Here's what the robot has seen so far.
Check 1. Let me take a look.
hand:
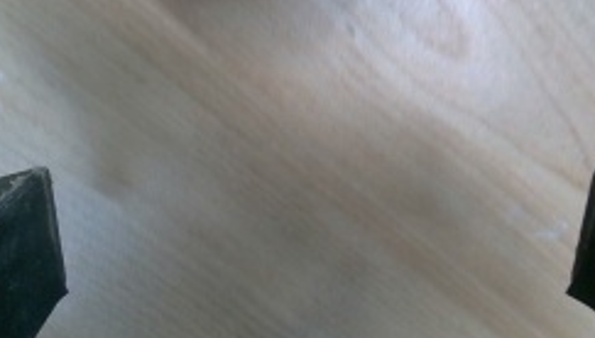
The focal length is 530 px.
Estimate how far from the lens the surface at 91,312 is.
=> about 0.119 metres
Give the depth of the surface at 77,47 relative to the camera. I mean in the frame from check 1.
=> about 0.103 metres
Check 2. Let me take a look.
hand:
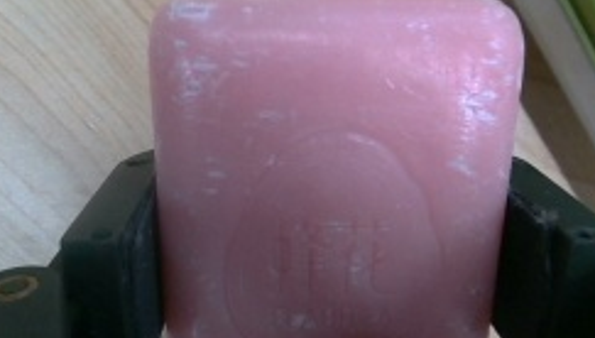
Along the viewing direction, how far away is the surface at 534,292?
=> about 0.078 metres
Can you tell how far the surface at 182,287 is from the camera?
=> about 0.082 metres
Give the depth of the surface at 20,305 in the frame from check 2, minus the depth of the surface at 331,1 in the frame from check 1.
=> -0.042 metres
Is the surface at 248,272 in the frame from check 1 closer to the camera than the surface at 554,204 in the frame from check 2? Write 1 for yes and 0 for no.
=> 0
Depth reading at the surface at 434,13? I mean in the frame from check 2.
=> about 0.071 metres
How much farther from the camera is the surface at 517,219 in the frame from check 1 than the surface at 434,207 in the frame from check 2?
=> 0.048 metres
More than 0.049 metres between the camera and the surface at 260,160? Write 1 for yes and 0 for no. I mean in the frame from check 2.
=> 1
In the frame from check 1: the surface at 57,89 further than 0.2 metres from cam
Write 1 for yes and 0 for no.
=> 0
